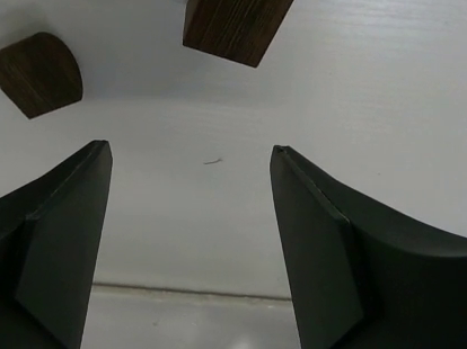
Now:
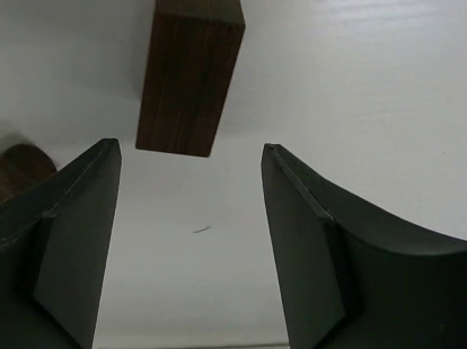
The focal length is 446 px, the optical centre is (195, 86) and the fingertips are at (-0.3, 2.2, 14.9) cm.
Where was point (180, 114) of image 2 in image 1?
[241, 10]
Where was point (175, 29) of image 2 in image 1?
out of view
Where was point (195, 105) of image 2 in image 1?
[261, 2]
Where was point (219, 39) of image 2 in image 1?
out of view
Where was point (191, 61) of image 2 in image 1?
out of view
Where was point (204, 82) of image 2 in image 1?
out of view
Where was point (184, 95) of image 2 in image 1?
out of view
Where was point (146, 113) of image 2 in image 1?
[205, 1]
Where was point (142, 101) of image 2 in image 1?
out of view
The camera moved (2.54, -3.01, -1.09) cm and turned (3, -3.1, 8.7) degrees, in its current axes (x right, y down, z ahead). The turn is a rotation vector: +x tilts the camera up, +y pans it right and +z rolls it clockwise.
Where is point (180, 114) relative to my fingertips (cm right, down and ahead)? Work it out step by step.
Match in image 1: (241, 10)
Lens distortion: small
Corrected for the turn = (241, 10) rotated by (-3, 3.1, -8.7) degrees = (255, 25)
Shift in y = 25 - 114 = -89 px
Pixels from centre = 25 - 86 = -61 px
Depth = (focal length · move down - pixels from centre · move ahead) / shift = (446 · (-3.01) - (-61) · (-1.09)) / (-89) = (-1342.46 - 66.49) / (-89) = -1408.95 / (-89) = 15.8 cm
Right of the camera = (x - centre x) · depth / focal length = (180 - 195) · 15.8 / 446 = -0.5 cm
Down from the camera = (y - centre y) · depth / focal length = (114 - 86) · 15.8 / 446 = 1.0 cm
Offset = (right, down, depth) - fingertips = (-0.5, 1.0, 15.8) - (-0.3, 2.2, 14.9) = (-0.2, -1.2, 0.9) cm
Would closing now pinch that exact spot? maybe
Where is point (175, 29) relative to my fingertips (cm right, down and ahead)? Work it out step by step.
Match in image 1: out of view, so can't triangulate
Estimated depth ≈ 14.0 cm
Right of the camera = (x - centre x) · depth / focal length = (175 - 195) · 14.0 / 446 = -0.6 cm
Down from the camera = (y - centre y) · depth / focal length = (29 - 86) · 14.0 / 446 = -1.8 cm
Offset = (right, down, depth) - fingertips = (-0.6, -1.8, 14.0) - (-0.3, 2.2, 14.9) = (-0.3, -4.0, -0.9) cm
Would closing now pinch that exact spot? no
